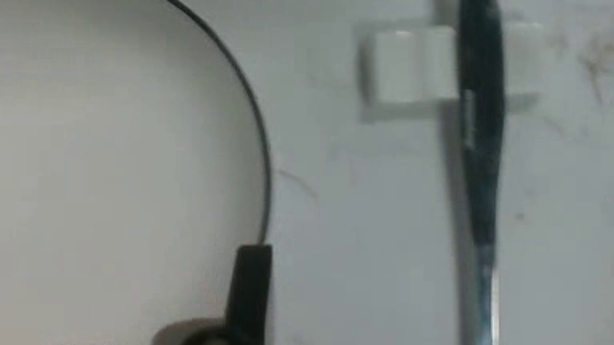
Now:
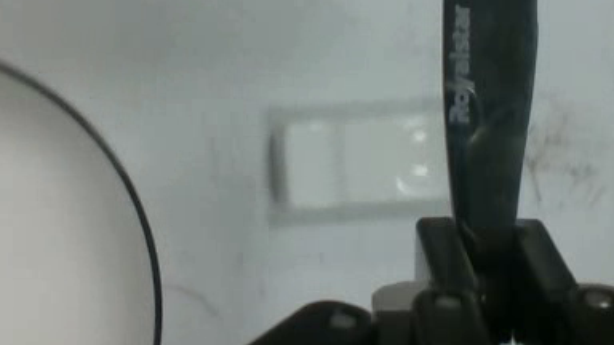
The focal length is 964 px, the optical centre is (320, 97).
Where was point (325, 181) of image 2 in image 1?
[410, 80]
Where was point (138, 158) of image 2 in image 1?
[250, 65]
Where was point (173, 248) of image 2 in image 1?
[281, 140]
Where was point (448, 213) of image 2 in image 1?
[517, 109]
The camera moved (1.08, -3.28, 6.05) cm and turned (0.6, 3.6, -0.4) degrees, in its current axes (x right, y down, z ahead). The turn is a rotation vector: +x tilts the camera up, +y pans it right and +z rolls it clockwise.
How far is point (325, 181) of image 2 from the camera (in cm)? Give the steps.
In image 1: (410, 80)
Lens distortion: small
Corrected for the turn = (410, 80) rotated by (-0.6, -3.6, 0.4) degrees = (349, 91)
Shift in y = 91 - 181 = -90 px
Pixels from centre = 91 - 97 = -6 px
Depth = (focal length * move down - pixels from centre * move ahead) / shift = (964 * (-3.28) - (-6) * 6.05) / (-90) = (-3161.92 - (-36.3)) / (-90) = -3125.62 / (-90) = 34.7 cm
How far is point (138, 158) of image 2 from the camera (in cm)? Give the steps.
In image 1: (250, 65)
Lens distortion: small
Corrected for the turn = (250, 65) rotated by (-0.6, -3.6, 0.4) degrees = (189, 74)
Shift in y = 74 - 158 = -84 px
Pixels from centre = 74 - 97 = -23 px
Depth = (focal length * move down - pixels from centre * move ahead) / shift = (964 * (-3.28) - (-23) * 6.05) / (-84) = (-3161.92 - (-139.15)) / (-84) = -3022.77 / (-84) = 36.0 cm
